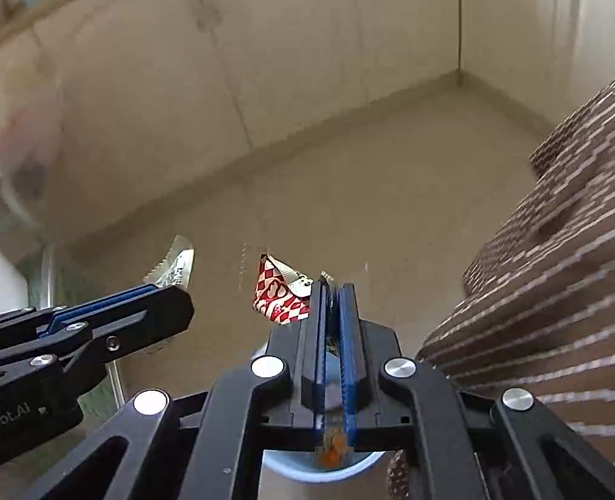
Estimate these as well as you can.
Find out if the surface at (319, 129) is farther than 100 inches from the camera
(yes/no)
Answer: No
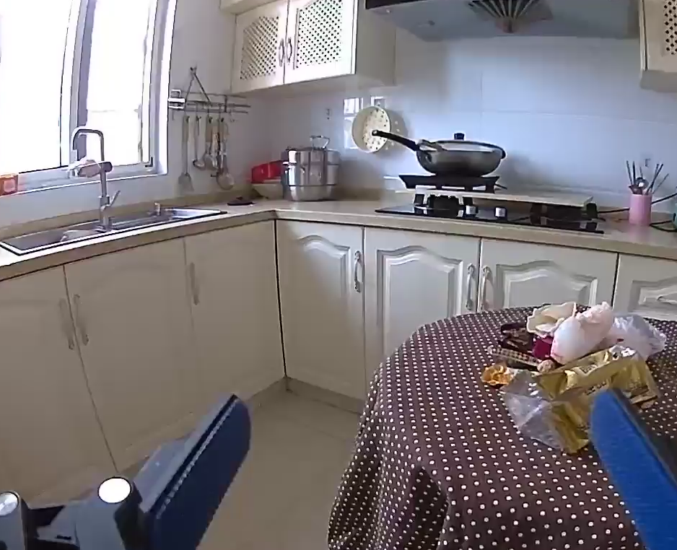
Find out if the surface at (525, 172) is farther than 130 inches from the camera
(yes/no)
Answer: No
